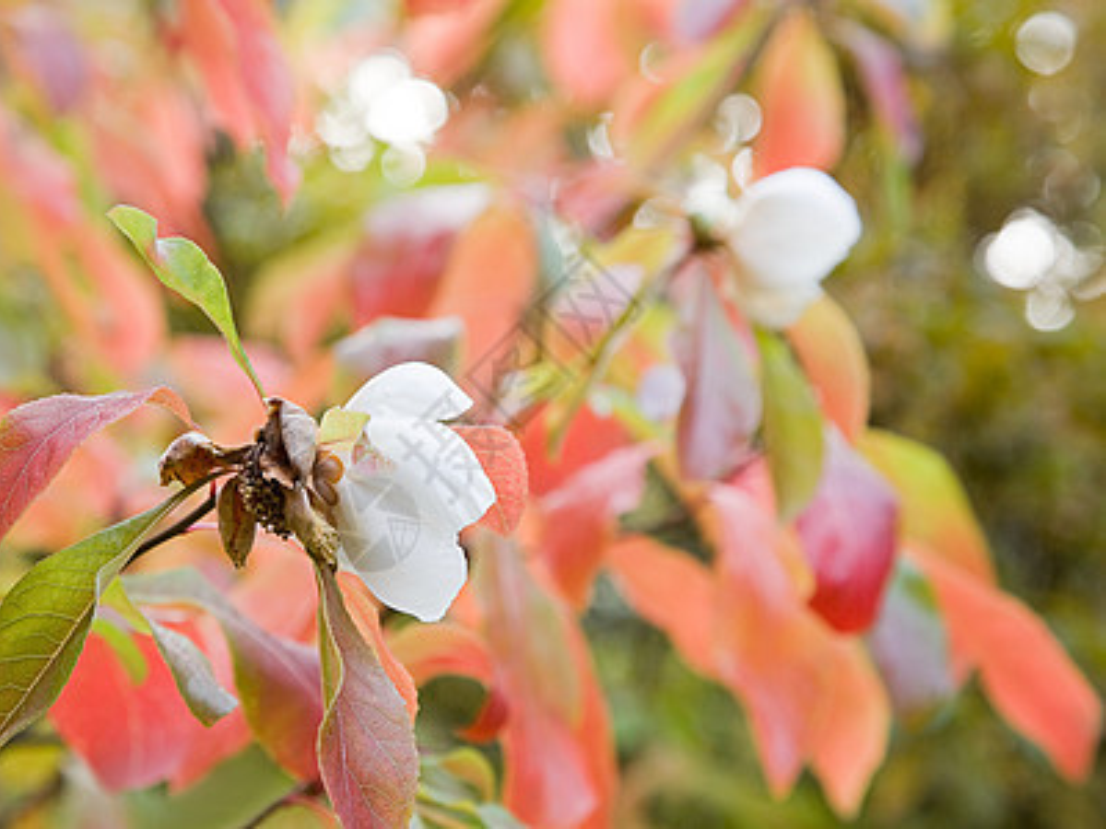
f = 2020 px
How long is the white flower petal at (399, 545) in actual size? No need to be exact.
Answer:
Roughly 3 centimetres
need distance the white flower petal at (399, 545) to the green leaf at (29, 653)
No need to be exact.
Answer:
Roughly 7 centimetres
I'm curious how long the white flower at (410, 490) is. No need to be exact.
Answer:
Roughly 4 centimetres
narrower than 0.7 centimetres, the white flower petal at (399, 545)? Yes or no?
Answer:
No
